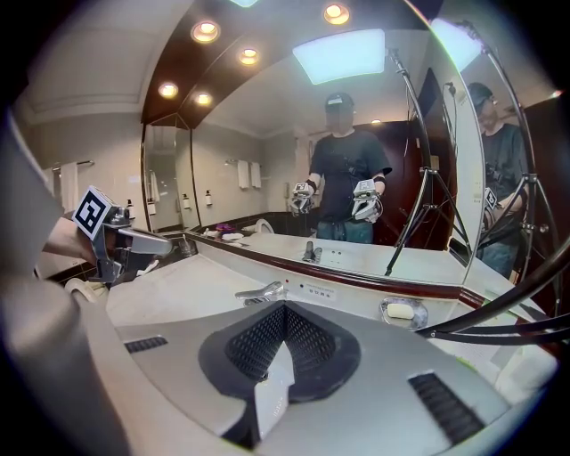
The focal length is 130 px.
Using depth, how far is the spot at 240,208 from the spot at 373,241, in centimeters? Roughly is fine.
155 cm.
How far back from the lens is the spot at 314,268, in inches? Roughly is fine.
14 in.
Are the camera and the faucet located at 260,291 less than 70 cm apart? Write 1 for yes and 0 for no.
1
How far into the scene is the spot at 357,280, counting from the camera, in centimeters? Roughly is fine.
28 cm.
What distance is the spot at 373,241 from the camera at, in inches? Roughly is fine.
33 in.
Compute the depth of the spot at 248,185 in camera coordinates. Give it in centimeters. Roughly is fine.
171 cm.
